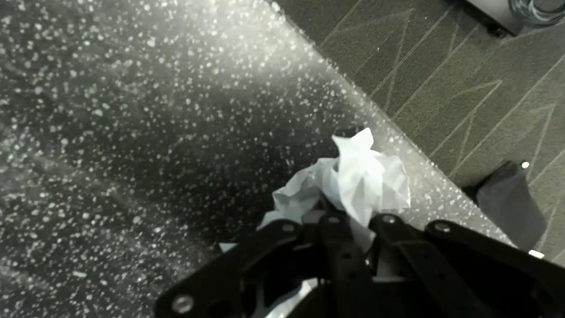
**Question:** Not the pixel distance, the real one: how far is the spot at (75, 176) from the spot at (28, 304) (cm)?
**Answer:** 8

**Question:** Distance of the spot at (75, 176) from camera < 6.6 cm?
**Answer:** No

**Question:** What depth does the camera see the spot at (338, 229) at (cm)?
**Answer:** 12

**Question:** Which is further into the scene, the spot at (193, 187) or the spot at (373, 68)?
**Answer:** spot at (373, 68)

**Question:** The spot at (360, 233) — depth (cm)?
**Answer:** 13

